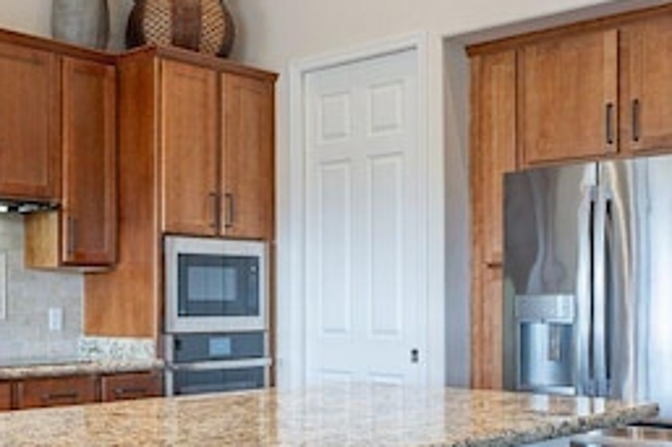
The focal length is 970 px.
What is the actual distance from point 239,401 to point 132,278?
92.8 inches

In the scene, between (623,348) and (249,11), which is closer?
(623,348)

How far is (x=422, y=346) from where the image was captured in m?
4.73

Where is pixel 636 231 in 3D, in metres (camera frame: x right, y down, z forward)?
(1.21, 0.04, 4.18)

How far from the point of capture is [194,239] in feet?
15.8

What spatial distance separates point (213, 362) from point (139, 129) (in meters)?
1.22

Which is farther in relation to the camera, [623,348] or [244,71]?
[244,71]

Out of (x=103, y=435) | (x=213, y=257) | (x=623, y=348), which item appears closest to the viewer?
(x=103, y=435)

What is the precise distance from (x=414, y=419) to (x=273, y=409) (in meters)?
0.35

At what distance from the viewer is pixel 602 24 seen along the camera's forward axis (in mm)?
4462

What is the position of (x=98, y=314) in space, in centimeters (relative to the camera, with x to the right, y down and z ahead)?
(-123, 47, 489)

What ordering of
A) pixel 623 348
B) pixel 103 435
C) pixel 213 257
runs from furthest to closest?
1. pixel 213 257
2. pixel 623 348
3. pixel 103 435

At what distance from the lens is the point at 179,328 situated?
4651 mm

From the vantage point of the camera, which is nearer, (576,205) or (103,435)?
(103,435)

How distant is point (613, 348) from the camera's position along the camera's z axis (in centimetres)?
418

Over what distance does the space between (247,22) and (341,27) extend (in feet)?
2.31

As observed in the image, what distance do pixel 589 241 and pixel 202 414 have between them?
251 centimetres

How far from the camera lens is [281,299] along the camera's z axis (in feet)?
17.4

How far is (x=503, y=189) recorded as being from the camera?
184 inches

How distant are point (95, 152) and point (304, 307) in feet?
4.56

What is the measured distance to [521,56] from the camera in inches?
186

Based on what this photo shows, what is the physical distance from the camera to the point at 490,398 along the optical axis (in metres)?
2.77

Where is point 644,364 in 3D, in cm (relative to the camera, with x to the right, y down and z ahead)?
(123, 58, 411)
